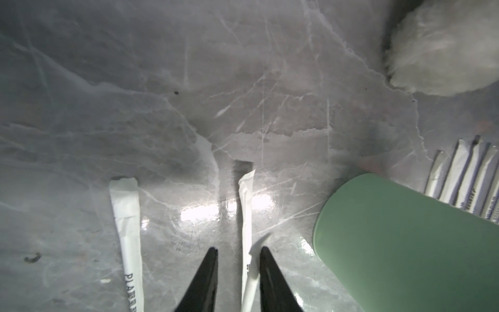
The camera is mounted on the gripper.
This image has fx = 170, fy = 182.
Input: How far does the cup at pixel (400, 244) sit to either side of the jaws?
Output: 10.3 cm right.
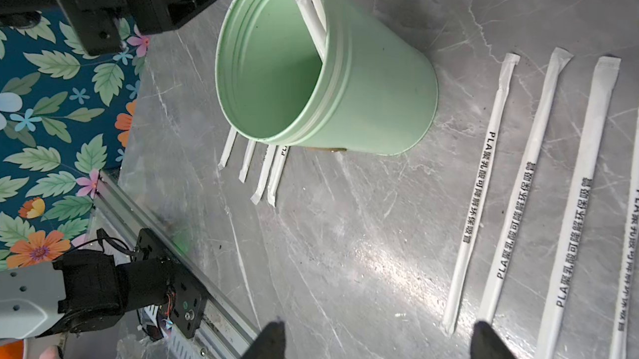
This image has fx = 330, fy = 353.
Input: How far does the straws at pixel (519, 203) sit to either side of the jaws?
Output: 11.9 cm right.
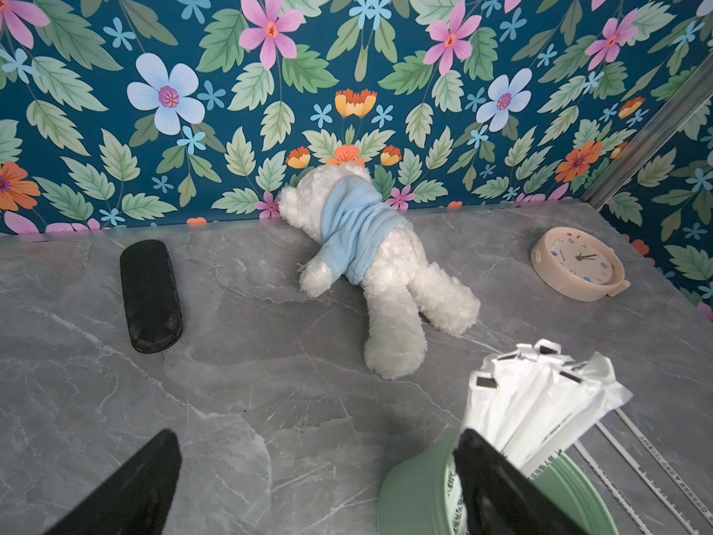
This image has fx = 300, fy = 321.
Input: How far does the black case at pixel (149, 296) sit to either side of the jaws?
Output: 21.4 cm left.
